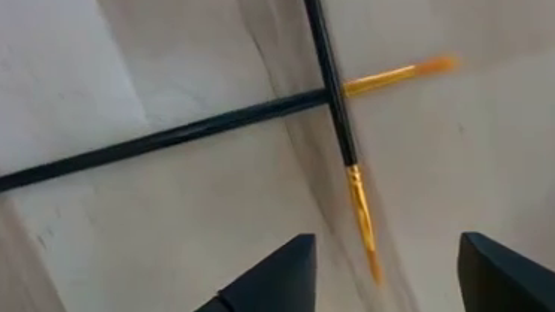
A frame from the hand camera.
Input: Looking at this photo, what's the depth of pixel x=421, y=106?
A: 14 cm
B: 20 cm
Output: A
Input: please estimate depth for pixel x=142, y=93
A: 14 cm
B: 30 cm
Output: A
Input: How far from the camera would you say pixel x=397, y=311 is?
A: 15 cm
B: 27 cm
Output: A
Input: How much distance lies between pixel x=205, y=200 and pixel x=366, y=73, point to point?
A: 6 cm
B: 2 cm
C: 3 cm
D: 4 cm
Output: A
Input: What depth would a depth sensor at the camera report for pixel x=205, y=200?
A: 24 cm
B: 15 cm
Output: B
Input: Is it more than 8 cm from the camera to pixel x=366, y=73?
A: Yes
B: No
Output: A
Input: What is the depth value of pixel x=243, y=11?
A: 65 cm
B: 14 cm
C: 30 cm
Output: B
